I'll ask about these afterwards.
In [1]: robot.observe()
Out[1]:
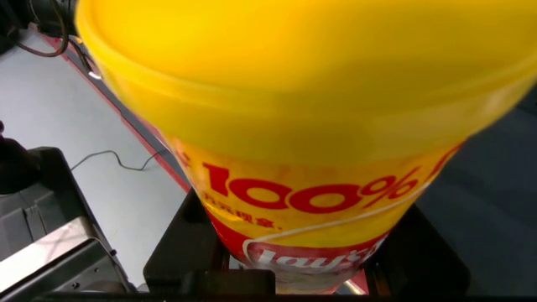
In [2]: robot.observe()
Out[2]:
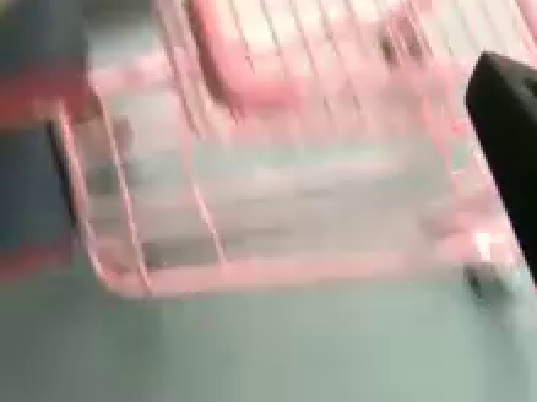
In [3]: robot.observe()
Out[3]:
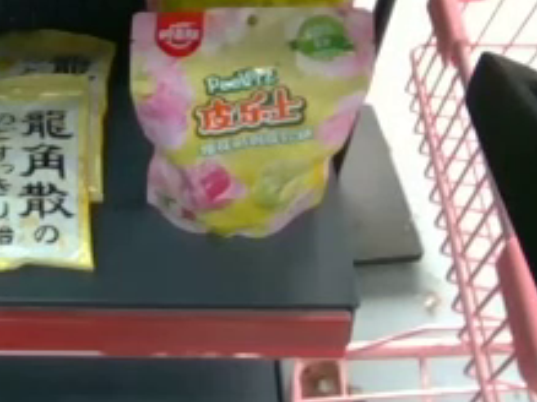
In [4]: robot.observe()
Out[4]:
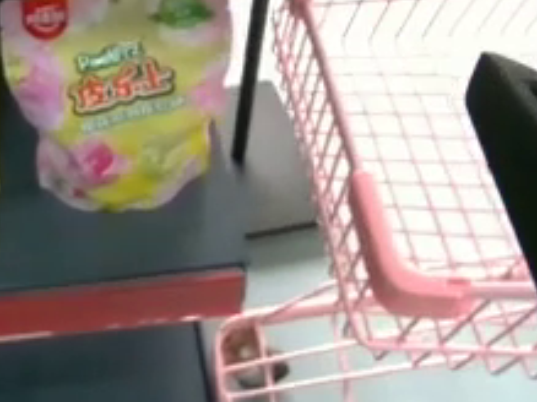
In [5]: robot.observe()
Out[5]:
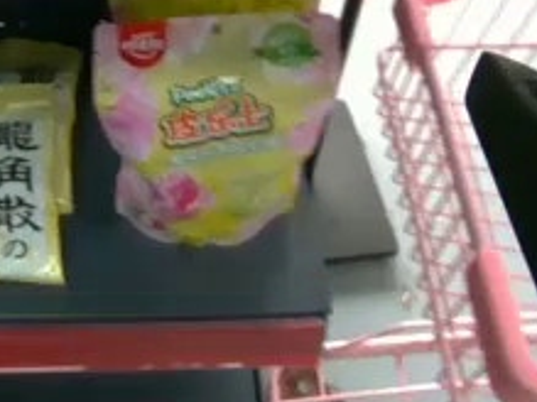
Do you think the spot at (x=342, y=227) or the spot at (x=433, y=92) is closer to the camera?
Going with the spot at (x=433, y=92).
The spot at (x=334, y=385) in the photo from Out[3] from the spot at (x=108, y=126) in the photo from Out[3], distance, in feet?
~1.9 ft
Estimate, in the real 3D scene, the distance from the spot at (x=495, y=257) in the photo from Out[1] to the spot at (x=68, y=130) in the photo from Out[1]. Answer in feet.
Roughly 7.0 ft.
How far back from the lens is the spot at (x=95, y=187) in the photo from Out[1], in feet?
About 5.0 ft.
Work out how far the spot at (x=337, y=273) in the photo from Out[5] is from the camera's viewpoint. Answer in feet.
About 4.4 ft from the camera.
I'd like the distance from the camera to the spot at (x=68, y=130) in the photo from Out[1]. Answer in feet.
Approximately 5.8 ft.
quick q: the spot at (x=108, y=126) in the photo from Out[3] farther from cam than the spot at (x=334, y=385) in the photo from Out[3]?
Nope.
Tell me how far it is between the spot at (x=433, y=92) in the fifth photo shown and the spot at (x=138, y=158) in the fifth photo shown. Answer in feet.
Somewhere around 0.7 ft.
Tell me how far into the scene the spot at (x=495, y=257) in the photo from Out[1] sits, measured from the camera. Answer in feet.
0.9 ft or so.
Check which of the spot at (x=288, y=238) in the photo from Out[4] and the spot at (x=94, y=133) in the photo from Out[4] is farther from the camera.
The spot at (x=288, y=238) in the photo from Out[4] is more distant.
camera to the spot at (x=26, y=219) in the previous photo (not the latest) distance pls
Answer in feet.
Approximately 2.2 ft.
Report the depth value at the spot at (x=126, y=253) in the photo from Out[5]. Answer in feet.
2.2 ft.
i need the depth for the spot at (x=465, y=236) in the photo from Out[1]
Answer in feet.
It's roughly 0.9 ft from the lens.
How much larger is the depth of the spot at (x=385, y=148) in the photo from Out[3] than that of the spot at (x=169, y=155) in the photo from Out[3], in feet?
Roughly 2.7 ft.
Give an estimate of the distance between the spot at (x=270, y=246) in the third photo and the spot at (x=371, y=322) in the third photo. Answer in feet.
Somewhere around 2.1 ft.
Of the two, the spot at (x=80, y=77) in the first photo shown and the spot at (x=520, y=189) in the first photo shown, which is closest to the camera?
The spot at (x=520, y=189) in the first photo shown is closer.
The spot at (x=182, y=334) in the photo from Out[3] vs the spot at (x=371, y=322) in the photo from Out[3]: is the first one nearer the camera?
Yep.
